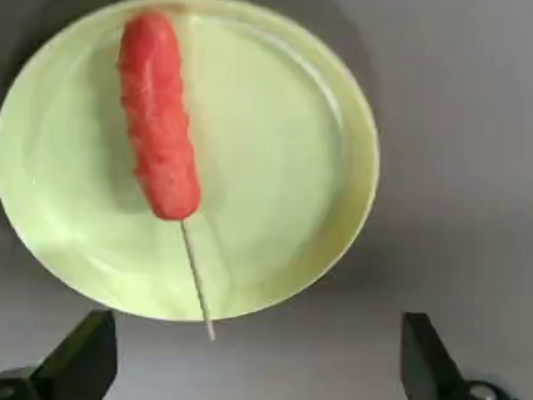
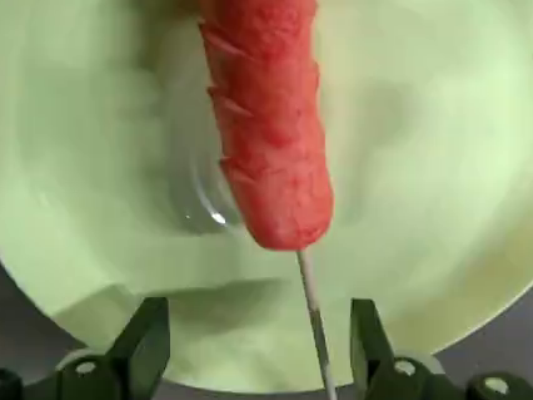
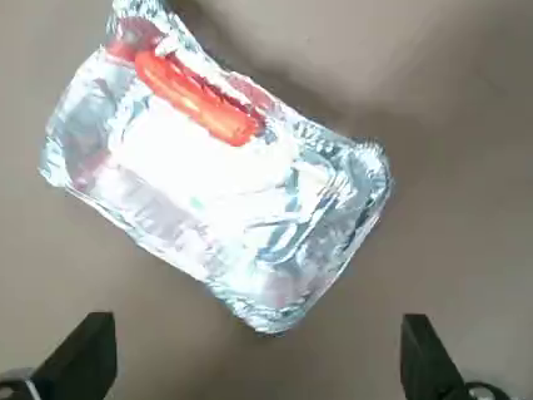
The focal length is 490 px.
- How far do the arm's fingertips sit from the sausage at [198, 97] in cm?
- 21.2 cm
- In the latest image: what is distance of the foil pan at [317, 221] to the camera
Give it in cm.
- 35.0 cm
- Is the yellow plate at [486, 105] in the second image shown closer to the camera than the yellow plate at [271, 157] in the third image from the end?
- yes
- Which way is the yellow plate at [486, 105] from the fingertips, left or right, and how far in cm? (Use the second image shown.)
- 7.1 cm right
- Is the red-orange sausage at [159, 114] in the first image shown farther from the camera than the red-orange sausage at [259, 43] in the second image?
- yes
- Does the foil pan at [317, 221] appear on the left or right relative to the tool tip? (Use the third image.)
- right
